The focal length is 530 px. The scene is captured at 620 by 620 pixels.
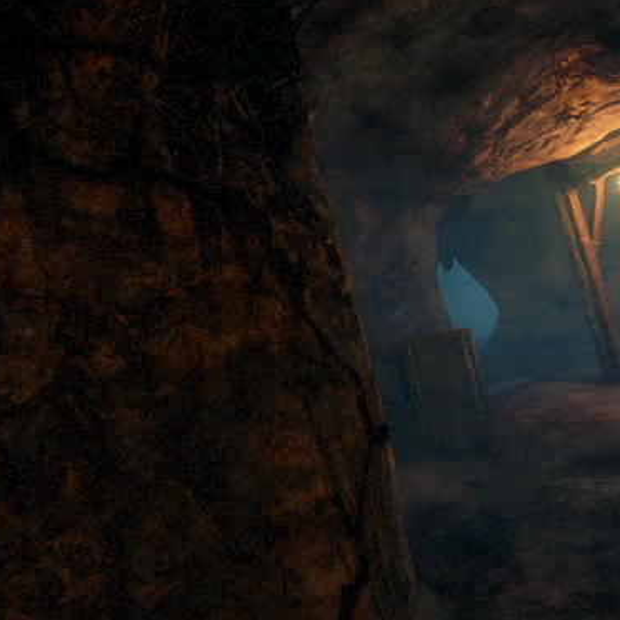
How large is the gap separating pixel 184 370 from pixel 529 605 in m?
3.25

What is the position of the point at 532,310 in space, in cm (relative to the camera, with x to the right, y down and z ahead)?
(767, -7, 1877)

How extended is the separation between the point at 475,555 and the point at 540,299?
48.3 feet

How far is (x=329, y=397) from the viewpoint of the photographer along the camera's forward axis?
290 cm

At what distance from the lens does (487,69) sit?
21.7 feet

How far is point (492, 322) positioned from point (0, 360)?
86.1 feet

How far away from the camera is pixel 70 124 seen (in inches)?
95.5

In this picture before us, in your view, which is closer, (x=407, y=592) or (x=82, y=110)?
(x=82, y=110)

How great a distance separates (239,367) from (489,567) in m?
3.42

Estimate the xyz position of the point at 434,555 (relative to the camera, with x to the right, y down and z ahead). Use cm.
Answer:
(117, 230, 541)

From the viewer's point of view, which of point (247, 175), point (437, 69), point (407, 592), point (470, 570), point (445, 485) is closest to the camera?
point (247, 175)

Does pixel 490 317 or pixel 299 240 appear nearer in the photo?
pixel 299 240

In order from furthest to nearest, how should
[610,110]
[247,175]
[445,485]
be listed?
[610,110] → [445,485] → [247,175]

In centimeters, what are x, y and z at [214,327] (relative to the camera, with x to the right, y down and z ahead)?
(-50, 8, 274)

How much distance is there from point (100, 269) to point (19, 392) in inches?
25.1

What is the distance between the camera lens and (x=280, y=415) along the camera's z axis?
276 centimetres

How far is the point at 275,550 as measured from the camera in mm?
2663

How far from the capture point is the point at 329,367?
2959mm

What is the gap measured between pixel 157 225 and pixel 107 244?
25cm

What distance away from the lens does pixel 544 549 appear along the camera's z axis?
5.00 meters

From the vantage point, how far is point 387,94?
6.81 m

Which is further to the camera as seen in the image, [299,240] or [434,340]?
[434,340]

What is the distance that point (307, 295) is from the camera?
118 inches
